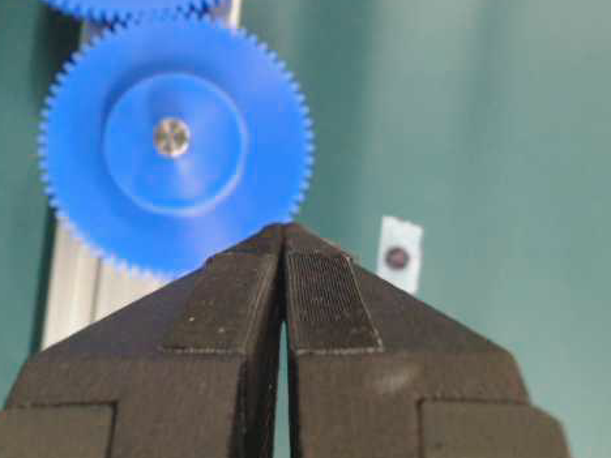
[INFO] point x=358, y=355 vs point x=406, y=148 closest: point x=358, y=355
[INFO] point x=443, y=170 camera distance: 0.362 metres
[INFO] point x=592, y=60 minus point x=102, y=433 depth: 0.289 metres
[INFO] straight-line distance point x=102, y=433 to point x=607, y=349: 0.310 metres
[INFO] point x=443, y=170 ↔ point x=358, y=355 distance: 0.272 metres
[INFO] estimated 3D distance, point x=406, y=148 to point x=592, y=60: 0.097 metres
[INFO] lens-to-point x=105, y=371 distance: 0.093 metres
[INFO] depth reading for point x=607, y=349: 0.357 metres
